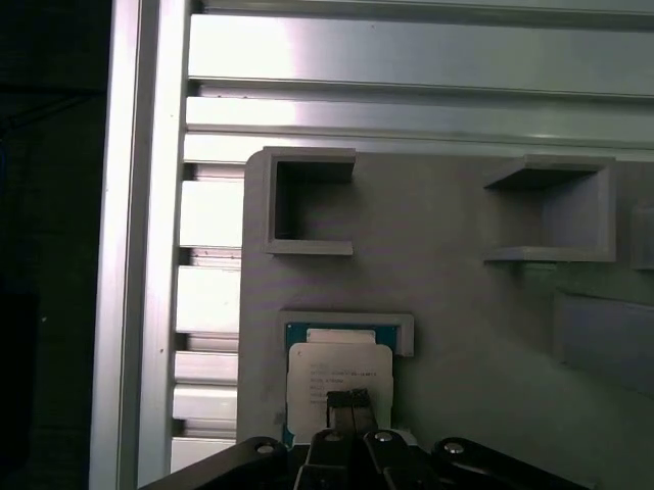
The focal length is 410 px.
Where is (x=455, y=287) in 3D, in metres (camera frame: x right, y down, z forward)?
(0.058, 0.017, 0.182)

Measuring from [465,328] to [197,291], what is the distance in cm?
12.4

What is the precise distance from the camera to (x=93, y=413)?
0.615 feet

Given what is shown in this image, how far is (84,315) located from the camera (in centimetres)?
103.1

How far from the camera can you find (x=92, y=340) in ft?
3.376

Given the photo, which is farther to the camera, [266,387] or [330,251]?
[266,387]

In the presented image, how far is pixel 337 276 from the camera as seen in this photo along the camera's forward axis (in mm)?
182

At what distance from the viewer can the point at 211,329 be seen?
18.9 centimetres

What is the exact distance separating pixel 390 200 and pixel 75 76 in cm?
116.3

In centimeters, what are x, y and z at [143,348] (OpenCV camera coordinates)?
(-8.5, 4.7, 18.9)

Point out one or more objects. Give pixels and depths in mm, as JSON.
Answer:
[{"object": "grey fixture block", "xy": [460, 327], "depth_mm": 181}, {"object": "cpu", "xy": [326, 368], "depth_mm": 166}]

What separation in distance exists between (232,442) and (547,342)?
0.496ft

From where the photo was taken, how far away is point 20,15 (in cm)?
103.4

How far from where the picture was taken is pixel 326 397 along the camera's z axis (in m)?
0.160

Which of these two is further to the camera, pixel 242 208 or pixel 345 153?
pixel 242 208

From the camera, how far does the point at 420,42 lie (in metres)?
0.191

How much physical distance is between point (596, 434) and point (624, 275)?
73mm

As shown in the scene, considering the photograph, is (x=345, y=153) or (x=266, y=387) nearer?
(x=345, y=153)
